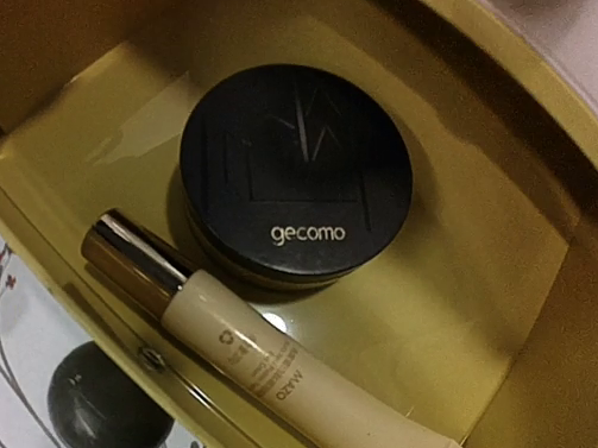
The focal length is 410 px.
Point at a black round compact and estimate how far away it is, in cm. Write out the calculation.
Location: (295, 171)
Opposite edges: (184, 129), (405, 219)
Size in pixels = √((405 - 184)² + (219 - 129)²) = 239 px
Real size ≈ 6.1 cm
Depth = focal length · real size / size in pixels = 410 · 6.1 / 239 = 10.5 cm
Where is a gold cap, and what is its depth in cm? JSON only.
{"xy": [136, 258], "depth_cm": 10.0}
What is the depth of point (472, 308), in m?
0.125
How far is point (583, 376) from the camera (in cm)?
8.5
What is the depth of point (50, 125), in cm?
12.4
